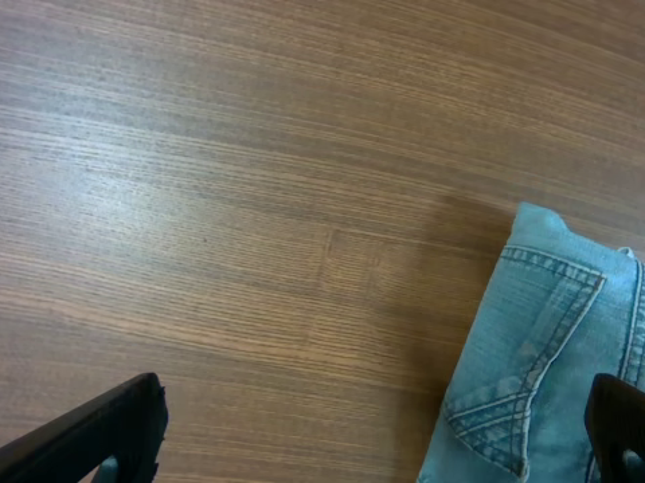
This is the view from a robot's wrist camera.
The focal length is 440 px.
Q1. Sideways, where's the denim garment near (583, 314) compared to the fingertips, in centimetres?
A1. Probably 10.7 centimetres right.

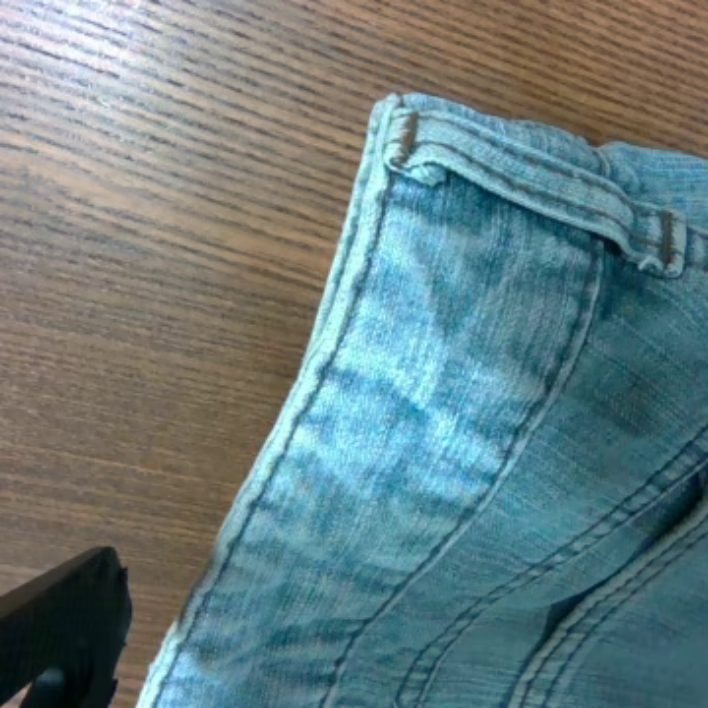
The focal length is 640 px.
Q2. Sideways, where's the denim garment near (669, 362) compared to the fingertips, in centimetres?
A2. Probably 5.0 centimetres right.

